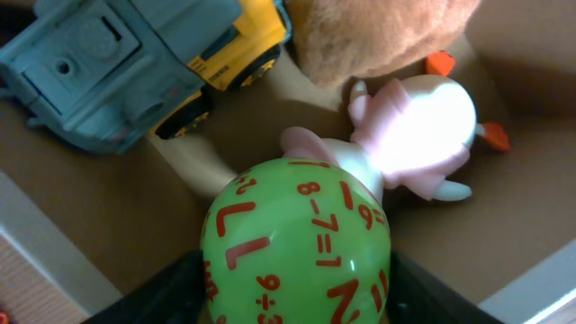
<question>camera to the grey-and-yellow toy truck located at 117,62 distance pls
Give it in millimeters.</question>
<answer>~94 millimeters.</answer>
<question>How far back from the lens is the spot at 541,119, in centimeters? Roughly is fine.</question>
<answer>~15 centimeters.</answer>
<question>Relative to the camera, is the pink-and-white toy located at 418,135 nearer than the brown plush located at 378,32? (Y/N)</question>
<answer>N.</answer>
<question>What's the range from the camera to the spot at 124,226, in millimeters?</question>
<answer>~109 millimeters.</answer>
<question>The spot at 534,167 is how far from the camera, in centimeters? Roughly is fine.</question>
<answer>~12 centimeters.</answer>
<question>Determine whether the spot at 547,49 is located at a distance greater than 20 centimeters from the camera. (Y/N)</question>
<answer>N.</answer>
